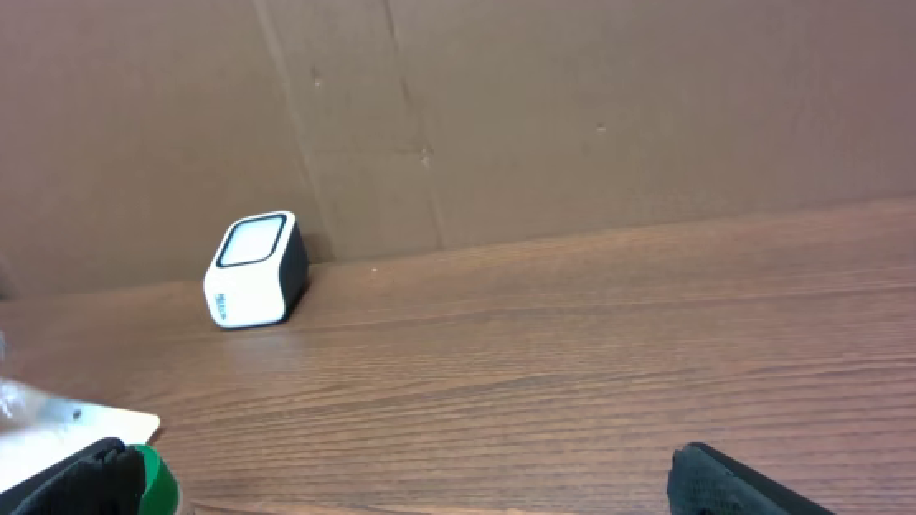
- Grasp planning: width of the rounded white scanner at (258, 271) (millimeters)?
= 118
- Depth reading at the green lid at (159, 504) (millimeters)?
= 263
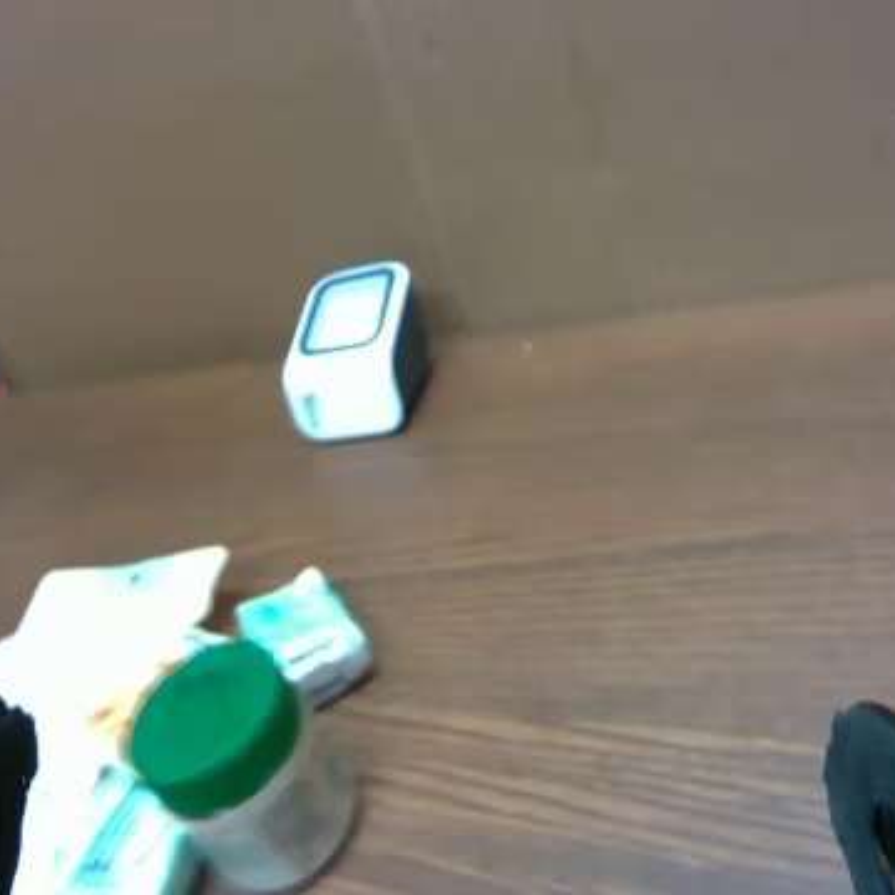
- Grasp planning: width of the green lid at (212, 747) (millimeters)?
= 59
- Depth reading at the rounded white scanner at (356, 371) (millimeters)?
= 581
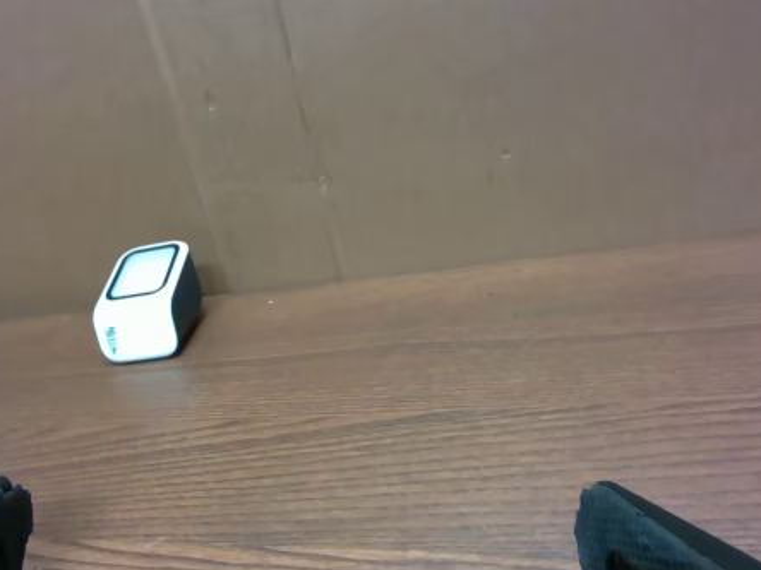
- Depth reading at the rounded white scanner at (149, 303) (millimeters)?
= 565
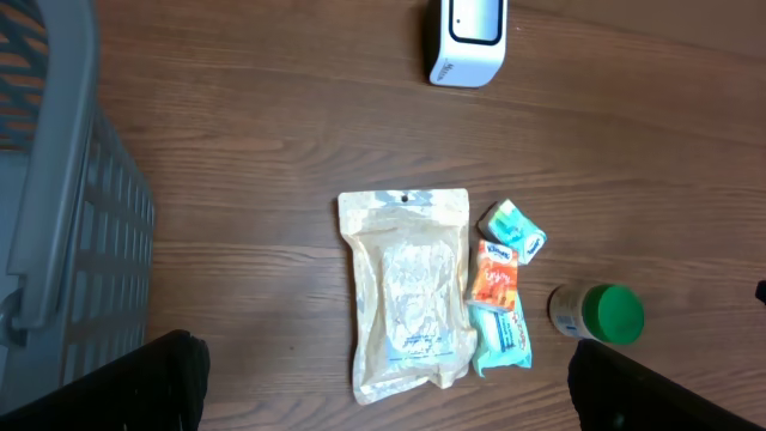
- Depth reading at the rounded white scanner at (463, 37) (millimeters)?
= 467
